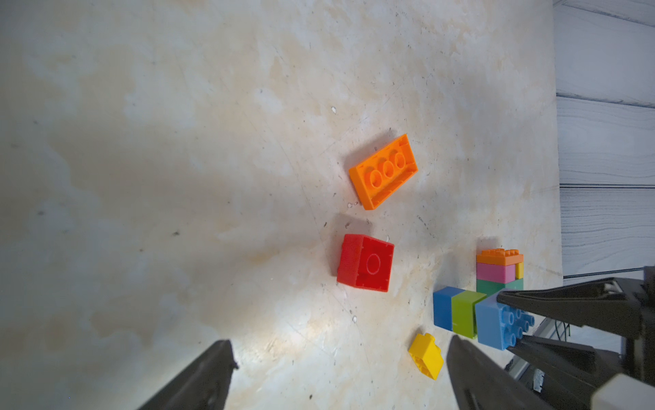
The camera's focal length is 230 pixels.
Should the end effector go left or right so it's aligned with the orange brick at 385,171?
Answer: right
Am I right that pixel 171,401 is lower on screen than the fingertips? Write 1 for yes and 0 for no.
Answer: 1
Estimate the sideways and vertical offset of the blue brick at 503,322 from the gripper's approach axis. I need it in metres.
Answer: right by 0.137 metres and down by 0.067 metres
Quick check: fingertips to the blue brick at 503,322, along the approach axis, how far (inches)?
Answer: approx. 2.7 inches
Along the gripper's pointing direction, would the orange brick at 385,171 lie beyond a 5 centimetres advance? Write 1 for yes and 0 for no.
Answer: 1
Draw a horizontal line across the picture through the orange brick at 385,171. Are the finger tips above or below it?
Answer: below
